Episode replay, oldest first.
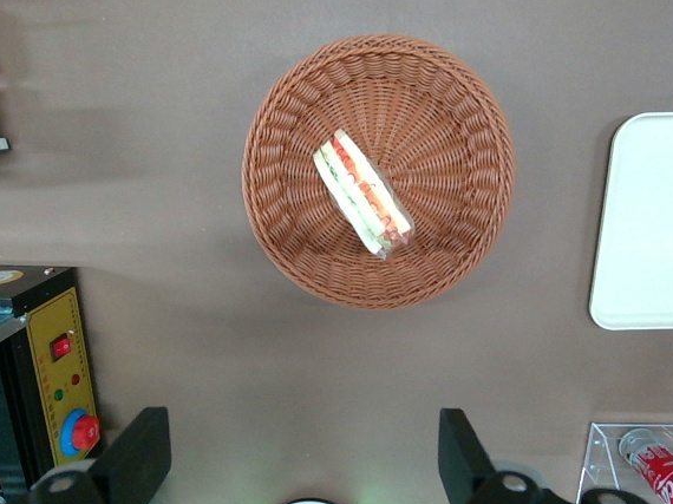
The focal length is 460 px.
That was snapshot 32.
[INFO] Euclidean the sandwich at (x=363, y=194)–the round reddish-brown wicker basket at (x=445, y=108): 150 mm
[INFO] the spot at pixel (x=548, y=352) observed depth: 600 mm
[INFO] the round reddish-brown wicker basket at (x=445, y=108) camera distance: 515 mm
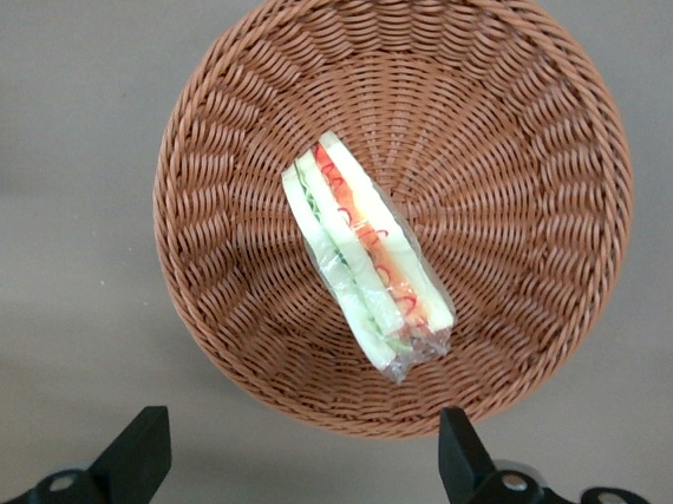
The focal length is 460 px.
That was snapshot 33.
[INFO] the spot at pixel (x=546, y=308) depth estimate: 309 mm
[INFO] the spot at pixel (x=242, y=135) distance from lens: 313 mm
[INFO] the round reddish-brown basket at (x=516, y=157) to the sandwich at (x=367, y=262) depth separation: 77 mm
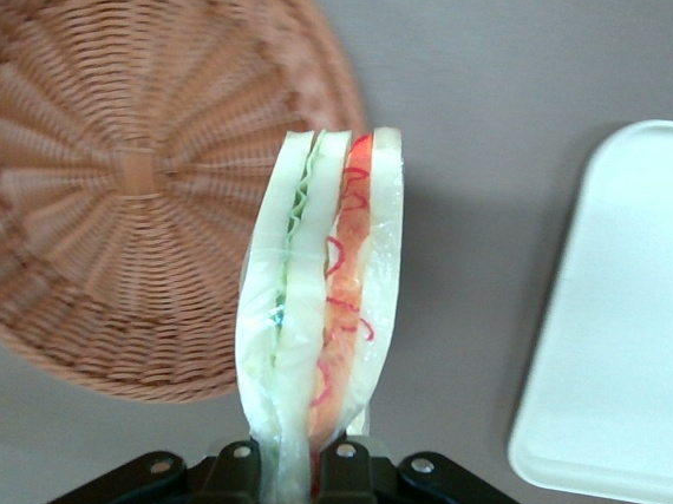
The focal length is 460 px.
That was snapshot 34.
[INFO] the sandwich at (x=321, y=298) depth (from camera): 132 mm
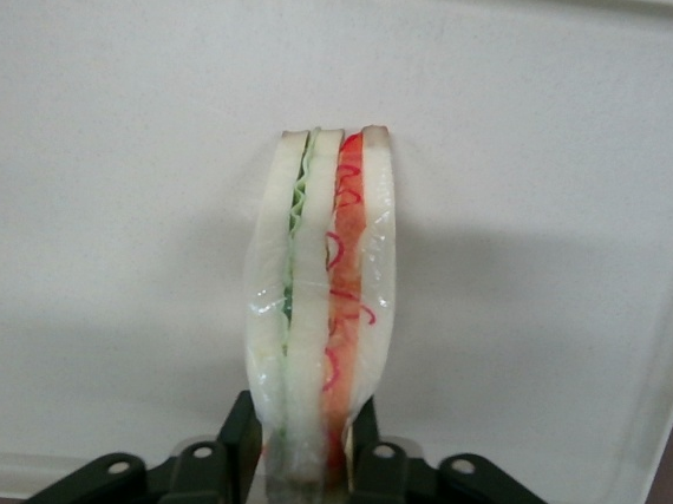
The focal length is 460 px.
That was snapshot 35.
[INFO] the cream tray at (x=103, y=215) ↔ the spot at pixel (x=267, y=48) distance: 104 mm
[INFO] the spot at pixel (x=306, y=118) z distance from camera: 200 mm
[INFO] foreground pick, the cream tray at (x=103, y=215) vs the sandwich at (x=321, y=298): the sandwich
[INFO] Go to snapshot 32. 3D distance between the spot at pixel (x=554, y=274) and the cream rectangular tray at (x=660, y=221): 137 mm
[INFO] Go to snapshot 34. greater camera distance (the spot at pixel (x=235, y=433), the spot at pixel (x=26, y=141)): the spot at pixel (x=235, y=433)
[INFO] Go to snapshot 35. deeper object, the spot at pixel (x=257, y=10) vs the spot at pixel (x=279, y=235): the spot at pixel (x=257, y=10)
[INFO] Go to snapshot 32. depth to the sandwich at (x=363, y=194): 461 mm
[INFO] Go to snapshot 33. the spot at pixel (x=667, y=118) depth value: 315 mm
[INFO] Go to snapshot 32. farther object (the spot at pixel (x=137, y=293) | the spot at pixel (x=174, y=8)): the spot at pixel (x=137, y=293)
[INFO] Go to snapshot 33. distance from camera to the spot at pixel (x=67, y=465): 384 mm
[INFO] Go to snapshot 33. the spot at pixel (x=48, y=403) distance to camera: 373 mm
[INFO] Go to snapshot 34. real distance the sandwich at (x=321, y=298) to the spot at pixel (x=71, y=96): 251 mm
